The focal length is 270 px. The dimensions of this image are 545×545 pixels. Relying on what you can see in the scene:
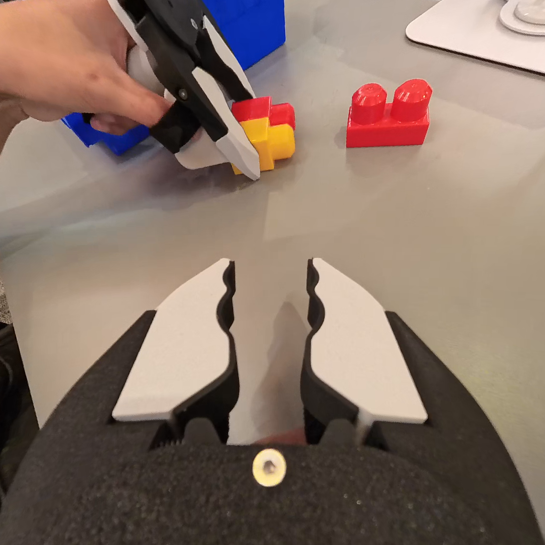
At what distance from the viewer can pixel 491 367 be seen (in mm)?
144

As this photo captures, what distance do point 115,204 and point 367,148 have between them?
0.252 metres

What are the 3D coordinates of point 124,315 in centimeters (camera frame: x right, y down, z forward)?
(-11.5, 3.5, 21.0)

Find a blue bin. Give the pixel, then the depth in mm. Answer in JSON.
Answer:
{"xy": [247, 13], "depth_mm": 309}

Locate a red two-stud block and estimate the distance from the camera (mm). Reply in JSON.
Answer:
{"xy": [387, 117], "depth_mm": 229}

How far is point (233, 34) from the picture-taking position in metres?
0.314

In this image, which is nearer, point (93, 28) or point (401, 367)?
point (401, 367)

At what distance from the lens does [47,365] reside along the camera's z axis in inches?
7.95

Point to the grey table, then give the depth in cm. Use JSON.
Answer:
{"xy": [403, 238], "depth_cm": 19.3}

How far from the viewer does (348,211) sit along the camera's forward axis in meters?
0.215

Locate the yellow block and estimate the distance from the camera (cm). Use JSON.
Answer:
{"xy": [271, 145], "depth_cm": 23.6}

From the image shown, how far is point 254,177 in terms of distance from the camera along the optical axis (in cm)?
24.4

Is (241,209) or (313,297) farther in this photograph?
(241,209)

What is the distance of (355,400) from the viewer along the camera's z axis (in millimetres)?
64

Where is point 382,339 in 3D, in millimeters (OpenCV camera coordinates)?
(34, 21, 81)

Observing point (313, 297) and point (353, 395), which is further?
point (313, 297)

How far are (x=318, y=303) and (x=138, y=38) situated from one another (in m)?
0.185

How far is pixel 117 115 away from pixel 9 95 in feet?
0.206

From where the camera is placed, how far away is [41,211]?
29.8 cm

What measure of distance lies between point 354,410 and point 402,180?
0.208 metres

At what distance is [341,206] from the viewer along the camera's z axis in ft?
0.719
